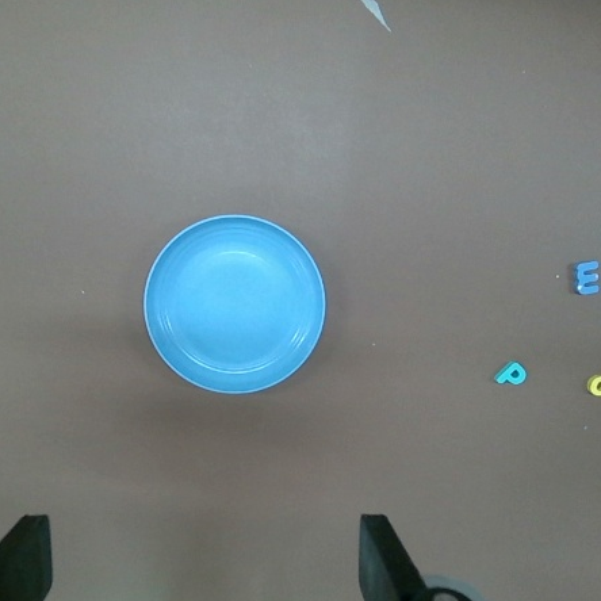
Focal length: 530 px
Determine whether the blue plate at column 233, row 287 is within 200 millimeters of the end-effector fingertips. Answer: no
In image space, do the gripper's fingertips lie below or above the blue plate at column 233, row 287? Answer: below
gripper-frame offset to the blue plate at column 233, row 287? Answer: 3 millimeters right, 70 millimeters up, 427 millimeters forward
